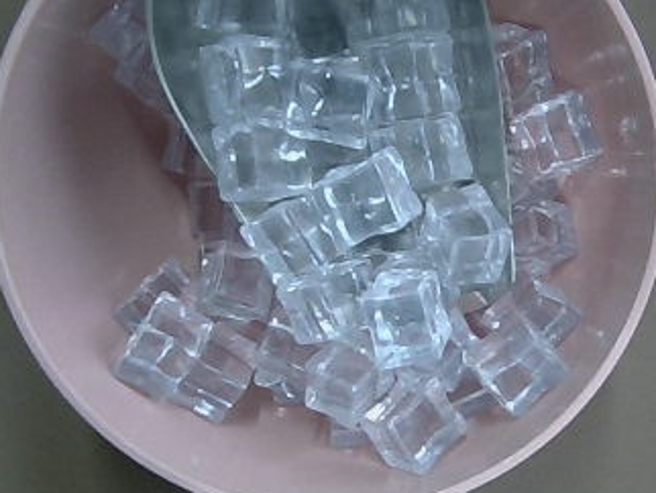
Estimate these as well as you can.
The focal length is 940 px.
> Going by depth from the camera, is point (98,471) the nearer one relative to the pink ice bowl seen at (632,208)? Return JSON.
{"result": false}
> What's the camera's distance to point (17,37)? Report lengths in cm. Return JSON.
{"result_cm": 29}
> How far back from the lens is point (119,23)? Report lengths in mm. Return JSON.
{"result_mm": 314}
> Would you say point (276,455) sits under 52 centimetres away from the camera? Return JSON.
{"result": true}
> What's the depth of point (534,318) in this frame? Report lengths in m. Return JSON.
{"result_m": 0.30}
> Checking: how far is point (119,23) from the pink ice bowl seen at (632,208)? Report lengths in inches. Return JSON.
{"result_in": 7}
